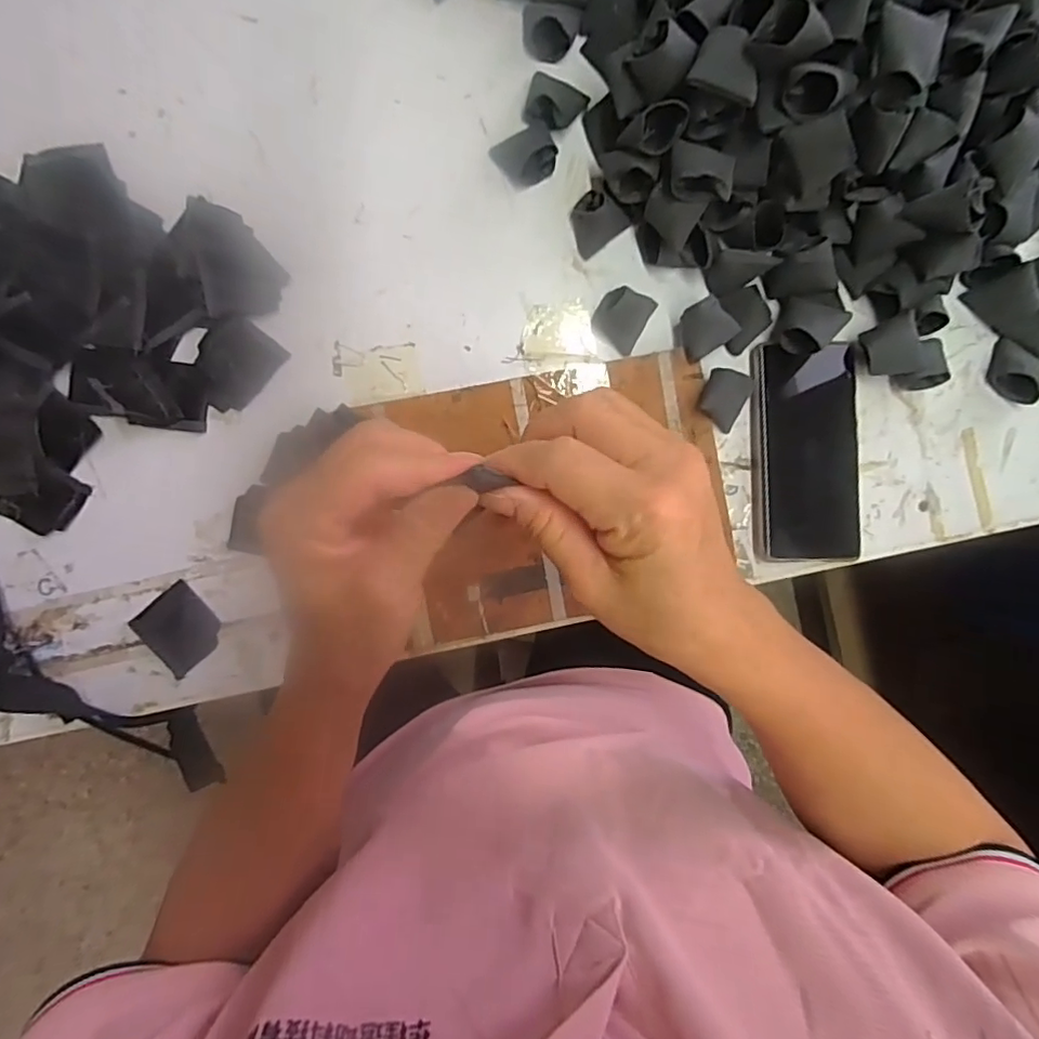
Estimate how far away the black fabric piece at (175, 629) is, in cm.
44.0
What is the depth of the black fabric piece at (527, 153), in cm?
44.2
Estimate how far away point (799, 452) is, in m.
0.438
